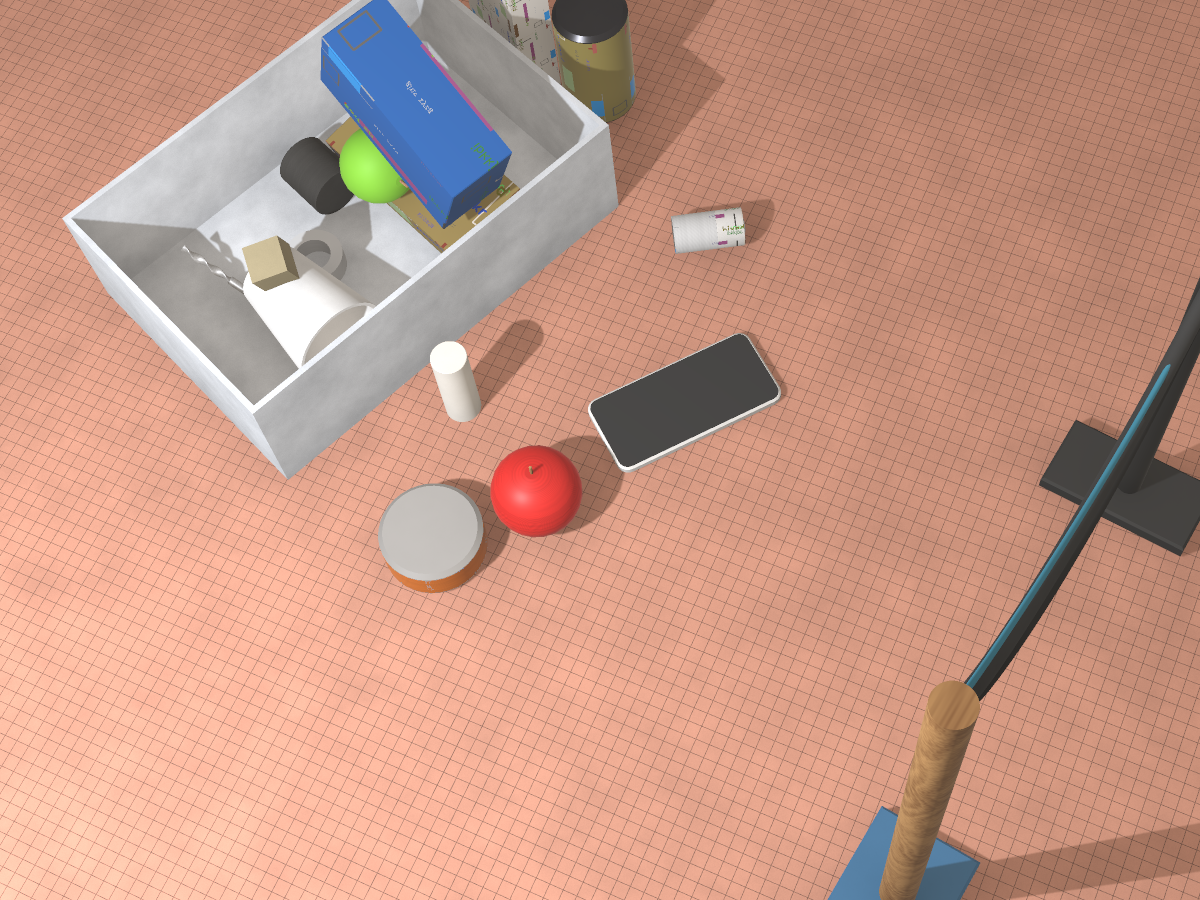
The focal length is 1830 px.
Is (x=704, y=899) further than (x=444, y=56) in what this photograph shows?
No

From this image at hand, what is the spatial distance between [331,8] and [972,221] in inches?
25.31

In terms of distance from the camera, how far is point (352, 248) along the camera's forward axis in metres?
1.62

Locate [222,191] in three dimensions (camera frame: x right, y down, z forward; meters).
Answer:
(-0.338, -0.231, 1.636)

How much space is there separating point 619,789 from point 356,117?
59.3 cm

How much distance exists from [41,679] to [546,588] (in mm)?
411

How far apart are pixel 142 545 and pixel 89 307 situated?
0.24 metres

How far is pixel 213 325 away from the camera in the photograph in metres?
1.60

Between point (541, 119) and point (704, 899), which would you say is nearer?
point (704, 899)

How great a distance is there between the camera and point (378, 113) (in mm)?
1452

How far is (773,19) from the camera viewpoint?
1702 millimetres

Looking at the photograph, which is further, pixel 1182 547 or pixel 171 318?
pixel 171 318

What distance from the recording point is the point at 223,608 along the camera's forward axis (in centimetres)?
148.1

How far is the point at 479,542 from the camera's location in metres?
1.45

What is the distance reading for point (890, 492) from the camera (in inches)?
58.29

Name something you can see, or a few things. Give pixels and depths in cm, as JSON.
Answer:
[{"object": "cylinder", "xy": [315, 175], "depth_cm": 160.3}]

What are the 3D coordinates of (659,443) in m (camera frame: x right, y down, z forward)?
(0.049, -0.005, 1.507)

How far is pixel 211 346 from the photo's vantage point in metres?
1.59
